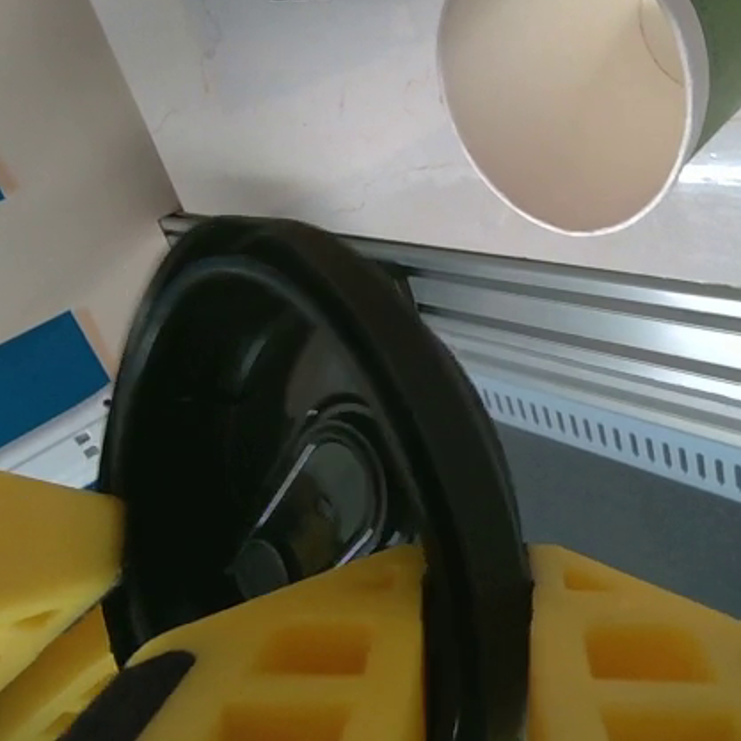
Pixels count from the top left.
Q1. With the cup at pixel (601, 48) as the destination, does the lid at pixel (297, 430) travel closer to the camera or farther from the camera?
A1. Farther.

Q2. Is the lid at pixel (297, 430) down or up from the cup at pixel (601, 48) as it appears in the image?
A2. Down.

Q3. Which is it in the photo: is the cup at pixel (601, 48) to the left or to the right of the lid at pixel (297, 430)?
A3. Right.

